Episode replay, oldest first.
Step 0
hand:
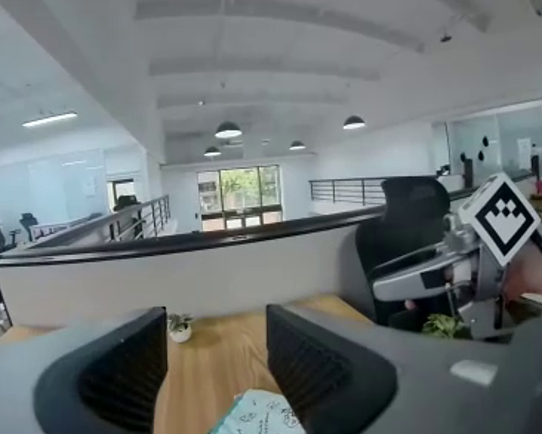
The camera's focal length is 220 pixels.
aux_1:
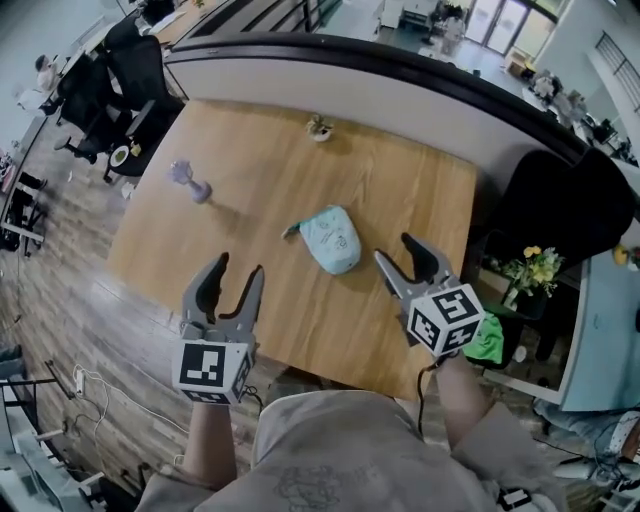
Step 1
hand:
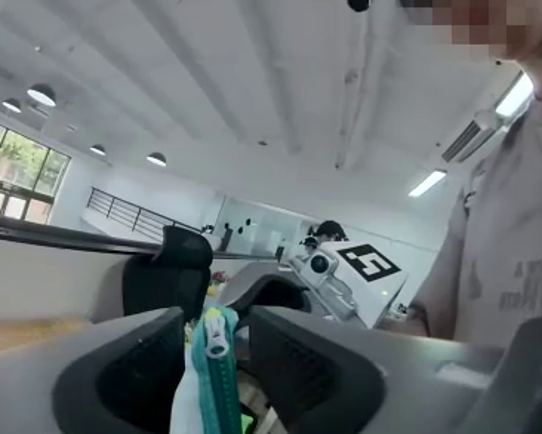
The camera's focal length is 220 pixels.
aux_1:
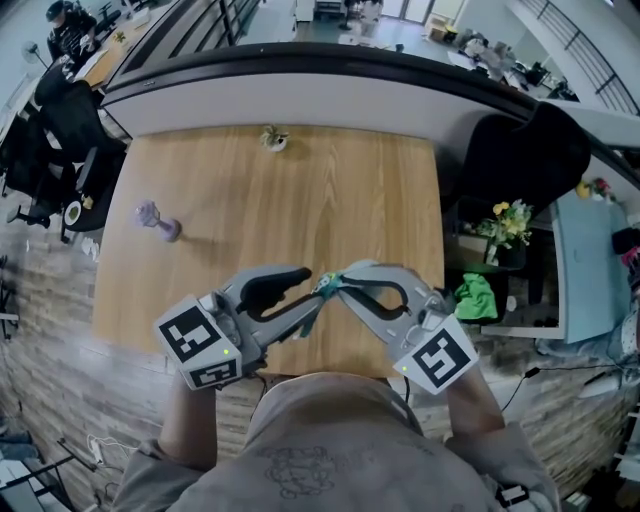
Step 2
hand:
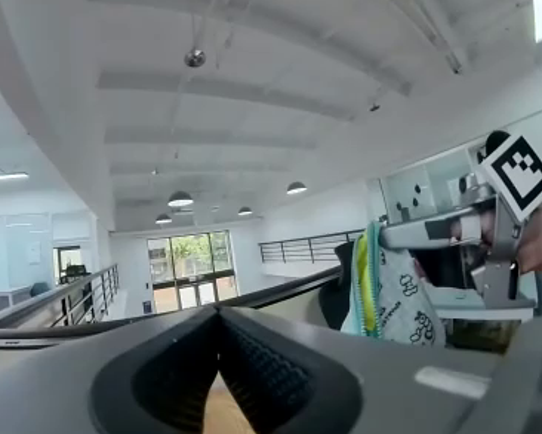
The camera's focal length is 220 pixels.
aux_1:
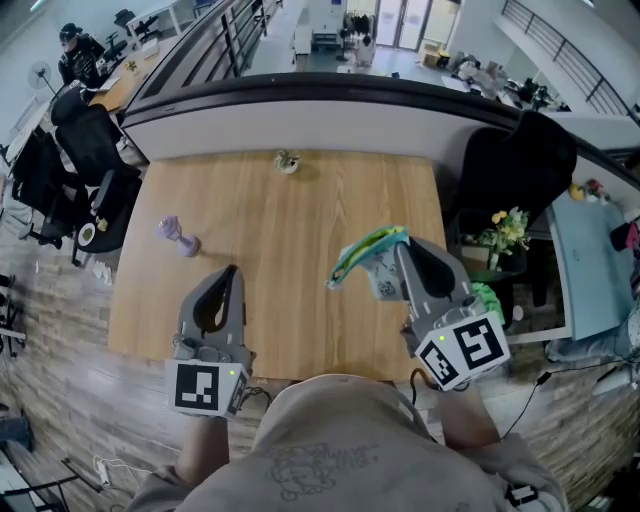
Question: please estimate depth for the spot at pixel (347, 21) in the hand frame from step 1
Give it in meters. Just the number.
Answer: 2.03

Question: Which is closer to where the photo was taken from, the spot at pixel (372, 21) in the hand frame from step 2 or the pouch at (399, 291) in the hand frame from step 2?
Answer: pouch at (399, 291) in the hand frame from step 2

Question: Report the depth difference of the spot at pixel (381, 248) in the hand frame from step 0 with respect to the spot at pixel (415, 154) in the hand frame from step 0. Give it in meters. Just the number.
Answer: -4.40

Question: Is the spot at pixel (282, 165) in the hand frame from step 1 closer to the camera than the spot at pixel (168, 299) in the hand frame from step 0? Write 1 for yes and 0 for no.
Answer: 0

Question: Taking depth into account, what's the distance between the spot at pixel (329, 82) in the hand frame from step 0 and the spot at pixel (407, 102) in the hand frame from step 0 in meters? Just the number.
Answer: 1.99

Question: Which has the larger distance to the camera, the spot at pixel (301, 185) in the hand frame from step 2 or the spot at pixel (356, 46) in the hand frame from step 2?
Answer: spot at pixel (301, 185) in the hand frame from step 2

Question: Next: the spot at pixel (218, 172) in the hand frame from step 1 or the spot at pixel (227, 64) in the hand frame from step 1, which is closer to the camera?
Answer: spot at pixel (227, 64) in the hand frame from step 1

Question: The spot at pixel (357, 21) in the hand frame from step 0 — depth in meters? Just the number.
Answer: 3.14

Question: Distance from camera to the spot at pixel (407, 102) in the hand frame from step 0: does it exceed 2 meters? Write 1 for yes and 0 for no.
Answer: 1

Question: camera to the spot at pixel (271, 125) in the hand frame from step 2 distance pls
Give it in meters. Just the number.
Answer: 4.97

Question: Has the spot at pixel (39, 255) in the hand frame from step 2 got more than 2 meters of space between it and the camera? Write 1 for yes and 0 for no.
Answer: 1

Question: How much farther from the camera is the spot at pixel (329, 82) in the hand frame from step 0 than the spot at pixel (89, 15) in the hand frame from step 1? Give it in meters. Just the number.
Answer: 3.26

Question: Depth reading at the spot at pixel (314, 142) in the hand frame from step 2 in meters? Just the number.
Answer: 6.41

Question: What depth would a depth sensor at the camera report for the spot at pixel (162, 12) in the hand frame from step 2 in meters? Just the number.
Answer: 1.70

